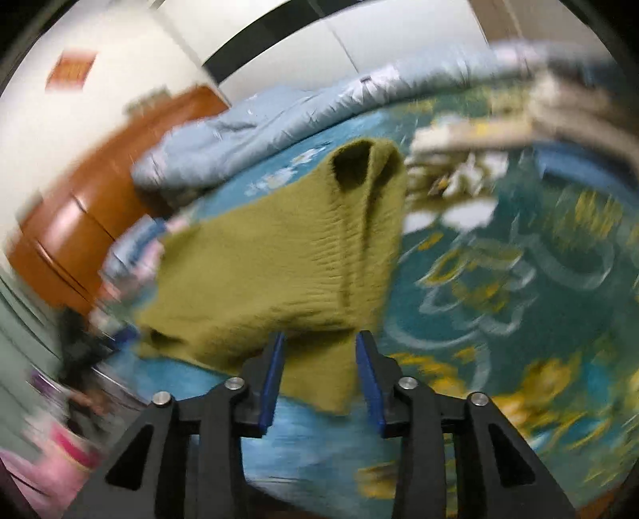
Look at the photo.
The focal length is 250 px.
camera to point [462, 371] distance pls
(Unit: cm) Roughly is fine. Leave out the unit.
11
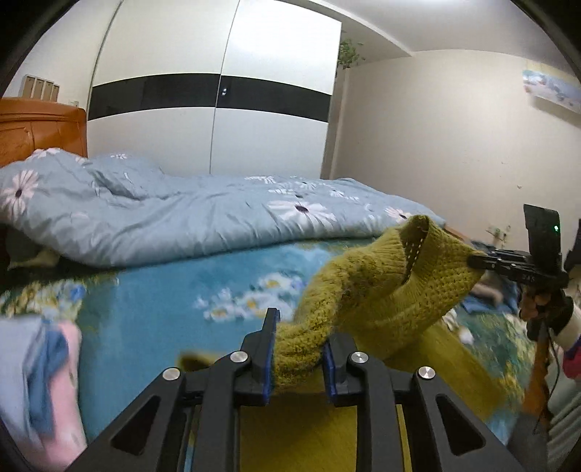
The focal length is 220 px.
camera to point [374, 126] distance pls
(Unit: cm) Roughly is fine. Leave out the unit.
263
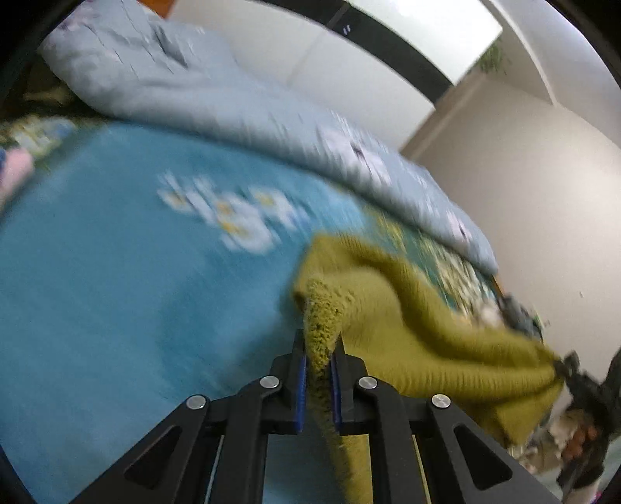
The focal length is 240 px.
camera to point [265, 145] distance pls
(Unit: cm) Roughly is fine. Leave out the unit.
43
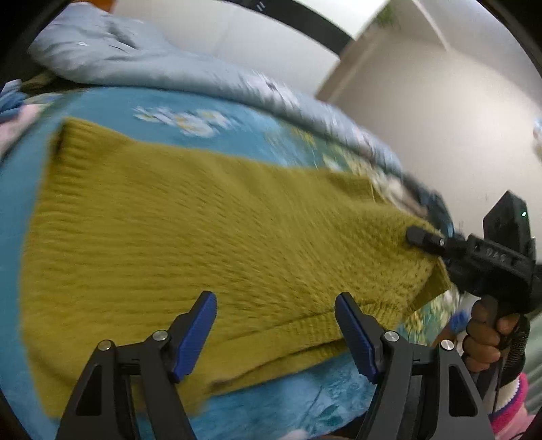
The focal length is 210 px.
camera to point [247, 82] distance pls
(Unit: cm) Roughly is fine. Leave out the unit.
51
